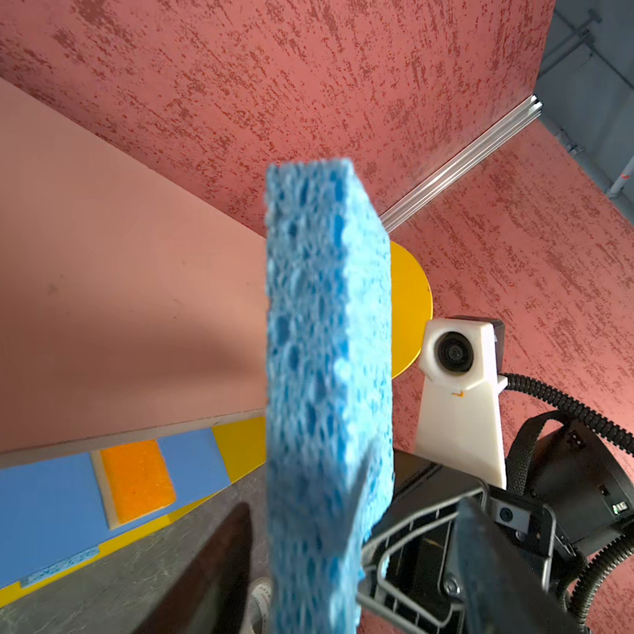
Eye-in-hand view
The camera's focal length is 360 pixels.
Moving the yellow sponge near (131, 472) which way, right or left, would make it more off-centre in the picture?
Left
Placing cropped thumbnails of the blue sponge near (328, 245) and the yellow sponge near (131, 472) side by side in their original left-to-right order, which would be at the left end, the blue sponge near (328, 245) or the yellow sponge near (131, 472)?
The yellow sponge
